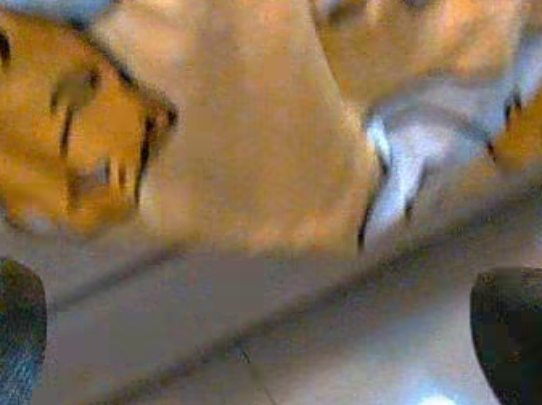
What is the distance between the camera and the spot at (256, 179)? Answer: It's 44.7 cm away.
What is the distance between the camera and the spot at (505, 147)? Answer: It's 62.8 cm away.
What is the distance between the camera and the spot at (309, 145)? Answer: It's 43.3 cm away.
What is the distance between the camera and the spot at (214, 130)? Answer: It's 40.4 cm away.
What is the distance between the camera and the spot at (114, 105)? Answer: It's 36.4 cm away.
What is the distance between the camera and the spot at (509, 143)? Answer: It's 62.7 cm away.
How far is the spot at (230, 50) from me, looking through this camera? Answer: About 36.5 cm from the camera.
